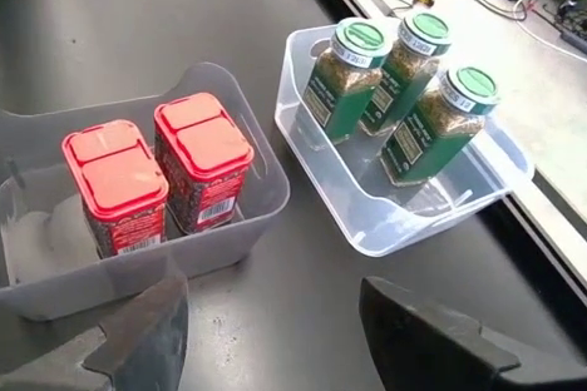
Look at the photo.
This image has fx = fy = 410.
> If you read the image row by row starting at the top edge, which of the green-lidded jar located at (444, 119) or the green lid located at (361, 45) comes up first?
The green lid
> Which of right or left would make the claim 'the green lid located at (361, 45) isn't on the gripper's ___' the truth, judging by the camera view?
Left
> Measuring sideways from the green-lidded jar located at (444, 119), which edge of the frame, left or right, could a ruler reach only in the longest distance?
Left
